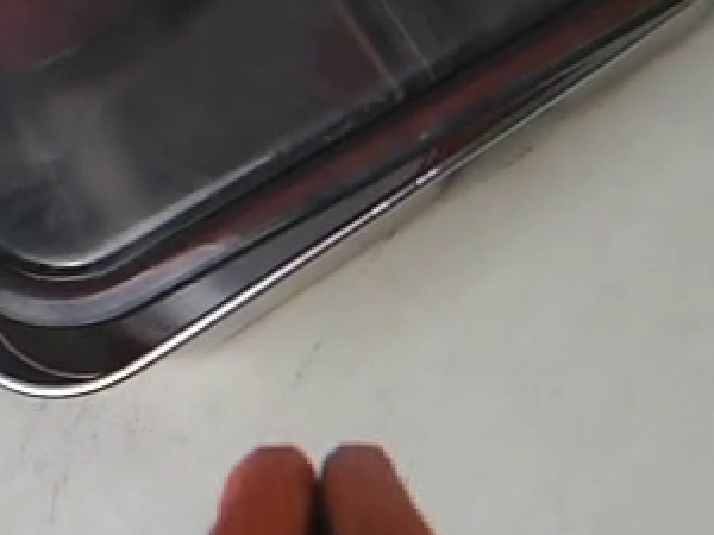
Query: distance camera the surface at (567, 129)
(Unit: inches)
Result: 11.8
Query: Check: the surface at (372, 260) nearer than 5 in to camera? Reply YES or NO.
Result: NO
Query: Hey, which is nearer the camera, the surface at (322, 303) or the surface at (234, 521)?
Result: surface at (234, 521)
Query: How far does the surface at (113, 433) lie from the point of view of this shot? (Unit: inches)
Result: 12.7
